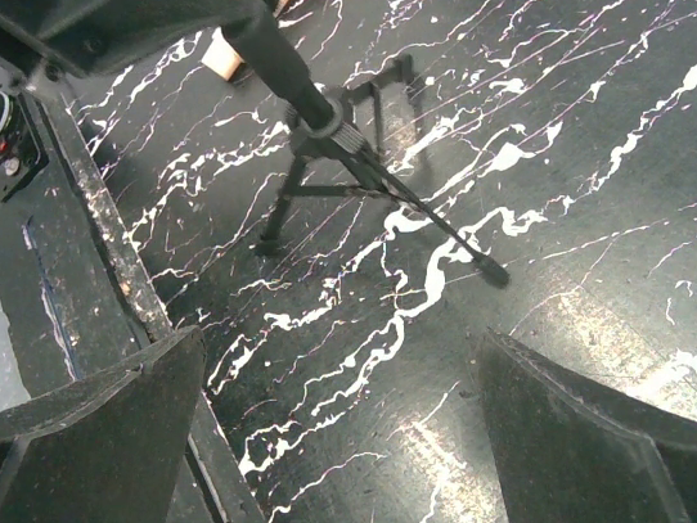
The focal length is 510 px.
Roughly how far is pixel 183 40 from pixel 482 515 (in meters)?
0.45

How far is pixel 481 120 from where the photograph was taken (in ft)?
1.04

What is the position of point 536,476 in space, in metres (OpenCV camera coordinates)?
(0.039, 0.044, 0.102)

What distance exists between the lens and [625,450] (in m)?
0.07

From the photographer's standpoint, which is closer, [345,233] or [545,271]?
[545,271]

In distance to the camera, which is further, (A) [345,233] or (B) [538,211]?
(A) [345,233]

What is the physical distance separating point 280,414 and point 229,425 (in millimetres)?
41

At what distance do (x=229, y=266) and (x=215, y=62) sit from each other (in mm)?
174

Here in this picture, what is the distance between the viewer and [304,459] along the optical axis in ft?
1.00

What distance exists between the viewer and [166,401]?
11.9 cm

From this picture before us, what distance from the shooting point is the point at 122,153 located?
456 millimetres

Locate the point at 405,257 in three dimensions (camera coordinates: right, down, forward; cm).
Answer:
(3.5, -0.2, 31.4)

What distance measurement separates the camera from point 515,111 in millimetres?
311

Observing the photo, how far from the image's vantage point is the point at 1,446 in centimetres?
6.4

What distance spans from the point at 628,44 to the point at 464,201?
12.8 cm

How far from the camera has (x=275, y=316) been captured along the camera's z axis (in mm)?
341

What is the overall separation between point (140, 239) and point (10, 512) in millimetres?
379

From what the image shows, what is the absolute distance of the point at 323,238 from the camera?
1.123 ft

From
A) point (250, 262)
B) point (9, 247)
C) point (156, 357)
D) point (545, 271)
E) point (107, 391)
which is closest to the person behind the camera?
point (107, 391)

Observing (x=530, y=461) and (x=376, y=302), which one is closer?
(x=530, y=461)

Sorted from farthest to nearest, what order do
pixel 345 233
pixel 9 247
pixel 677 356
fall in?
pixel 9 247
pixel 345 233
pixel 677 356

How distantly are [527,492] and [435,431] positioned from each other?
17.7 centimetres

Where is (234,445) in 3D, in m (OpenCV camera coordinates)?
(-0.075, 0.121, 0.327)
